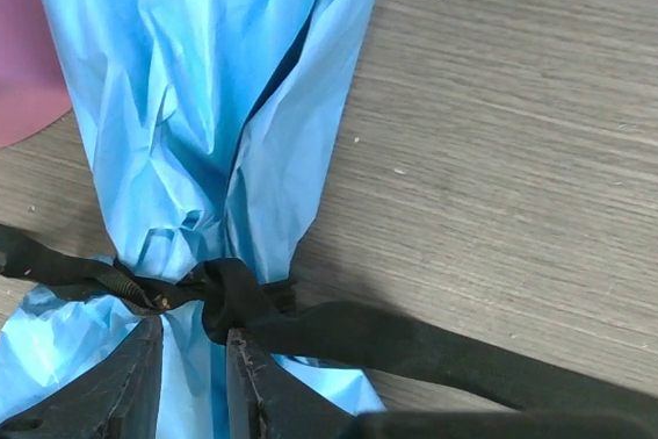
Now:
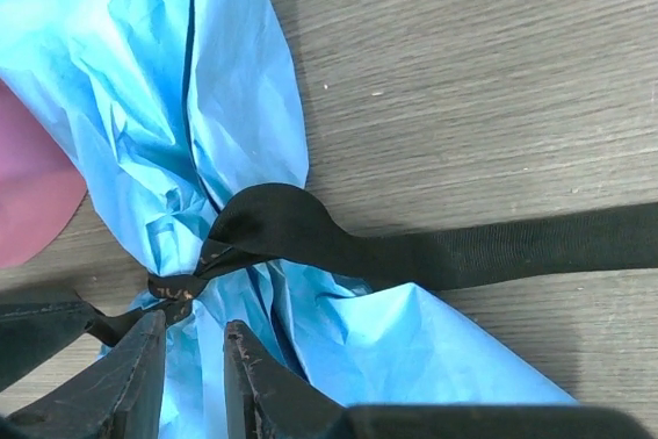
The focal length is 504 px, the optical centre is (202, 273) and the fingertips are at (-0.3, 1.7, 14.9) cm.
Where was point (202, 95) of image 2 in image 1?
[271, 129]
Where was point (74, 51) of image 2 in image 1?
out of view
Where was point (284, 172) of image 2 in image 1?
[292, 217]
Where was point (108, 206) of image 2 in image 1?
[109, 183]
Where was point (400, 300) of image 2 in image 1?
[346, 380]
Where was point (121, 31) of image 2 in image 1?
[213, 11]
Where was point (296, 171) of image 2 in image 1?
[302, 218]
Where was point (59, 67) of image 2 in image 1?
[117, 3]
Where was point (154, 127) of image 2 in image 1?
[198, 127]
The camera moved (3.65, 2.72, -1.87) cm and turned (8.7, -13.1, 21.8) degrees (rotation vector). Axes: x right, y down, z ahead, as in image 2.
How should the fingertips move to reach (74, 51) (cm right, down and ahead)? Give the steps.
Same point in image 1: out of view, so can't triangulate
Depth ≈ 17.3 cm
Right of the camera = (x - centre x) · depth / focal length = (74 - 202) · 17.3 / 504 = -4.4 cm
Down from the camera = (y - centre y) · depth / focal length = (51 - 273) · 17.3 / 504 = -7.6 cm
From the fingertips = (right, down, depth) - fingertips = (-4.4, -7.6, 17.3) - (-0.3, 1.7, 14.9) = (-4.1, -9.3, 2.4) cm
Would closing now pinch that exact spot? no
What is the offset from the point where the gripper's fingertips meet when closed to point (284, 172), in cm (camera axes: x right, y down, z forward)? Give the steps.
Same point in image 1: (292, 217)
Lens distortion: small
Without the rotation = (292, 217) rotated by (-8.7, 13.1, -21.8) degrees = (399, 238)
Shift in x = 399 - 284 = 115 px
Pixels from centre = 399 - 202 = 197 px
Depth = (focal length · move right - pixels from centre · move ahead) / shift = (504 · 3.65 - 197 · (-1.87)) / 115 = (1839.6 - (-368.39)) / 115 = 2207.99 / 115 = 19.2 cm
Right of the camera = (x - centre x) · depth / focal length = (284 - 202) · 19.2 / 504 = 3.1 cm
Down from the camera = (y - centre y) · depth / focal length = (172 - 273) · 19.2 / 504 = -3.8 cm
From the fingertips = (right, down, depth) - fingertips = (3.1, -3.8, 19.2) - (-0.3, 1.7, 14.9) = (3.4, -5.5, 4.3) cm
Would closing now pinch that exact spot? no
